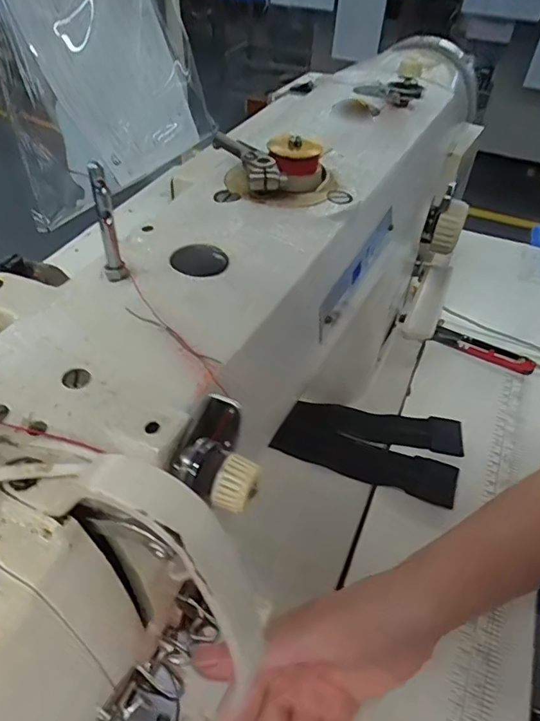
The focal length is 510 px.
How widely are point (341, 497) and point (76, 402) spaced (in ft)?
0.911

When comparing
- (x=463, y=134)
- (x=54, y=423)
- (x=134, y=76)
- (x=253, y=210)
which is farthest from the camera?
(x=134, y=76)

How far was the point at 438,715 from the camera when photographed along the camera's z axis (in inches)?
10.85

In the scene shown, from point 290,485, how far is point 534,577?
0.538 feet

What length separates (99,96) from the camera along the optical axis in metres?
0.563

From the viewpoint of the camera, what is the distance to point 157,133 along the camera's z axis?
2.022 feet

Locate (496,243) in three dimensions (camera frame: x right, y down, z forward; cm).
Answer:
(27.7, -14.3, 64.4)

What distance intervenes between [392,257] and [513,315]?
0.260 meters

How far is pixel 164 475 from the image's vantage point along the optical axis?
0.123 meters

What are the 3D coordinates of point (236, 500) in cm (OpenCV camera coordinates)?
(-0.8, 3.5, 12.7)

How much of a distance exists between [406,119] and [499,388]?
0.245 meters

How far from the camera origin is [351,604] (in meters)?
0.236

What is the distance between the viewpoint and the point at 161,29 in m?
0.597

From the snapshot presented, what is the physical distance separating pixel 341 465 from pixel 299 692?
166mm

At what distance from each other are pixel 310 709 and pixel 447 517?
0.163 m

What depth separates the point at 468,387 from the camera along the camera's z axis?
1.525ft

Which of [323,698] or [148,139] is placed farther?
[148,139]

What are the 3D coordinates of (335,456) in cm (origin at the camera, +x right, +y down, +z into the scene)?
(5.0, 7.3, 39.1)

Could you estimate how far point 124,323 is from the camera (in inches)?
6.17

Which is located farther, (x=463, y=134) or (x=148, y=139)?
(x=148, y=139)

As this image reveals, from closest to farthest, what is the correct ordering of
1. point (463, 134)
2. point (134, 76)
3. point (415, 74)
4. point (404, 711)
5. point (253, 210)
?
point (253, 210)
point (404, 711)
point (415, 74)
point (463, 134)
point (134, 76)

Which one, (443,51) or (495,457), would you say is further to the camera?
(443,51)

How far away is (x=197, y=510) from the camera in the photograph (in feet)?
0.405
